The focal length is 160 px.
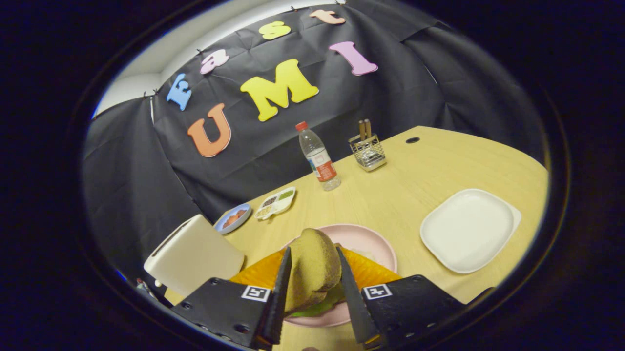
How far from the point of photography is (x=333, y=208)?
0.381 meters

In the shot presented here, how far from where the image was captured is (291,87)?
68.6 centimetres

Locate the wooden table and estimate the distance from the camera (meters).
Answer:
(415,170), 0.343 meters

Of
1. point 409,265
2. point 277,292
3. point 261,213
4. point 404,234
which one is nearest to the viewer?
point 277,292

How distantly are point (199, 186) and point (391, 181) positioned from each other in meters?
1.080

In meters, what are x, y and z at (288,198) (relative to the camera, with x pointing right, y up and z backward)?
(-0.097, -0.079, -0.530)

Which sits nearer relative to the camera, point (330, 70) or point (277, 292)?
point (277, 292)

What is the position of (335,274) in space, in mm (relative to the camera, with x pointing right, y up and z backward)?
(13, -80, -91)

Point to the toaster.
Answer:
(195, 256)

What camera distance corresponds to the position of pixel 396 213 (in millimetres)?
260

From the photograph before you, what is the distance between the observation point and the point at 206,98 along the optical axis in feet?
2.184

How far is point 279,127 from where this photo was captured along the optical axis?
2.540 feet

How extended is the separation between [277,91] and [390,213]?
2.687 feet

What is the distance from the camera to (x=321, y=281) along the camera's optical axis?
87 millimetres

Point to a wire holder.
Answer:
(368, 152)

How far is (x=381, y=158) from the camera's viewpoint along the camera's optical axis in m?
0.439

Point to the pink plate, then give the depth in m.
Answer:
(376, 243), 0.189 m

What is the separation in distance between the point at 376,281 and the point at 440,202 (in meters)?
0.232

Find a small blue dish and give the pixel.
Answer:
(233, 218)

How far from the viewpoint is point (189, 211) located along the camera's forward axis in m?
0.741

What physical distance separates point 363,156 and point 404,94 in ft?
1.967

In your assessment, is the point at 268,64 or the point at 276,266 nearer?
the point at 276,266

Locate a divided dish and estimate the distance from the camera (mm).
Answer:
[276,202], 548 mm
